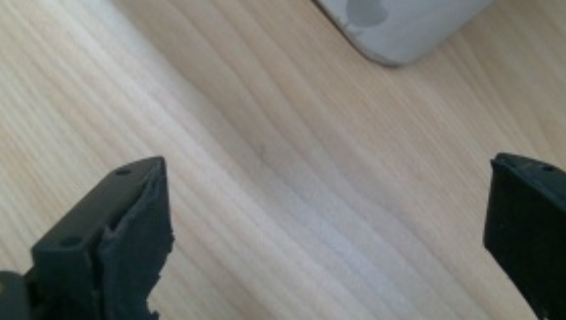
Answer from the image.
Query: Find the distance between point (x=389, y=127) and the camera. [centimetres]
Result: 19.3cm
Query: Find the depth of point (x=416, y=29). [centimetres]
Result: 17.4cm
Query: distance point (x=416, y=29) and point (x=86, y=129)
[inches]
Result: 5.1in
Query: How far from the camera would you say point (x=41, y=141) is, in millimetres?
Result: 148mm
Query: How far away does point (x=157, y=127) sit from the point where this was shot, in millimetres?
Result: 162mm
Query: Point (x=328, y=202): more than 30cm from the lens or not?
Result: no
